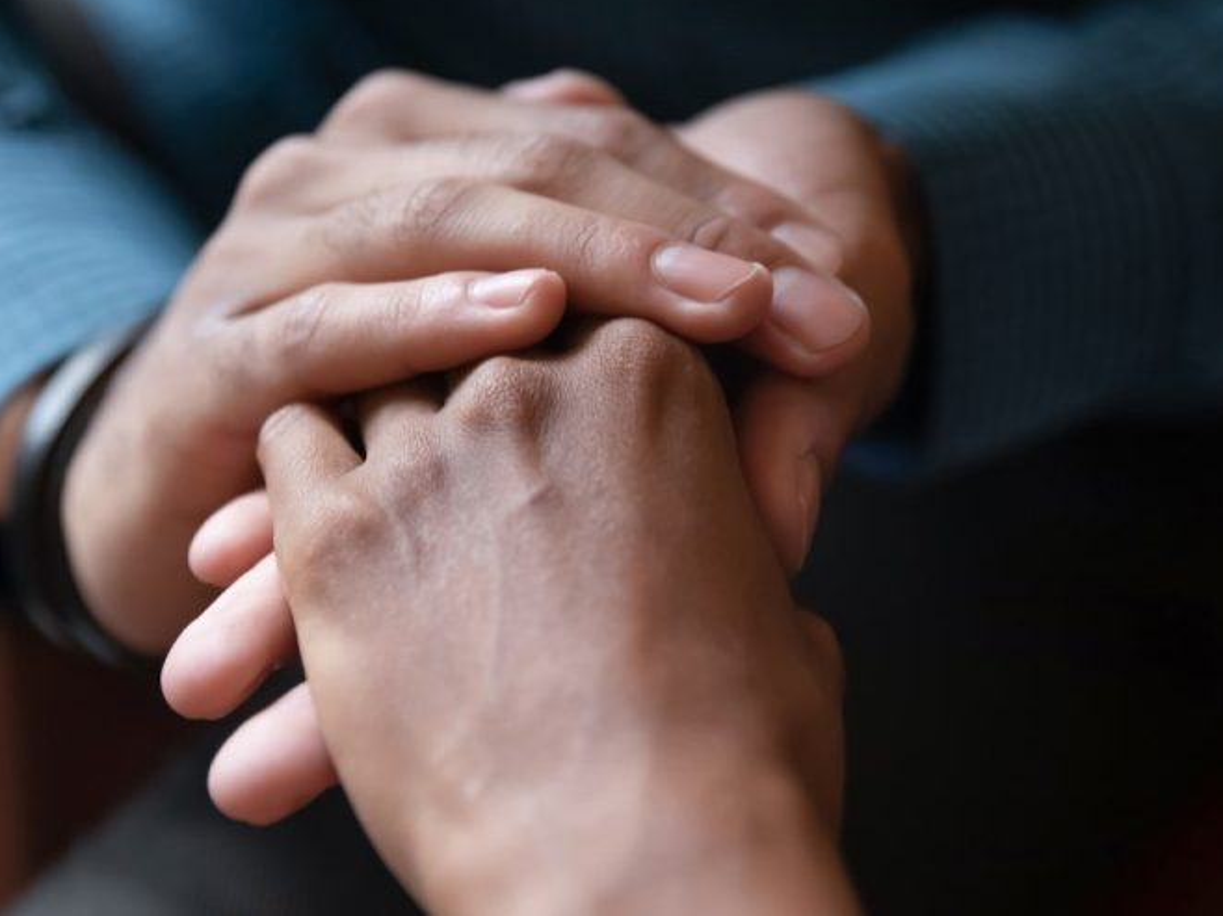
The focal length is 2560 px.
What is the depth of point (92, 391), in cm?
47.0
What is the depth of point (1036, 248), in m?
0.482
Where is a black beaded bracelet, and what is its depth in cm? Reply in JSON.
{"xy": [43, 502], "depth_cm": 46.6}
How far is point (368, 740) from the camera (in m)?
0.369
